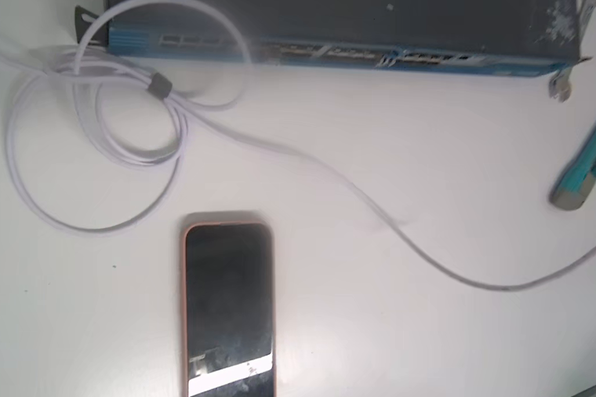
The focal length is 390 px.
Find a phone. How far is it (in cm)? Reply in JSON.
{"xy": [228, 250], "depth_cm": 29.9}
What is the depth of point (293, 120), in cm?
32.9
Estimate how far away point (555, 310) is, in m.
0.435
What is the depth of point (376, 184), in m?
0.357
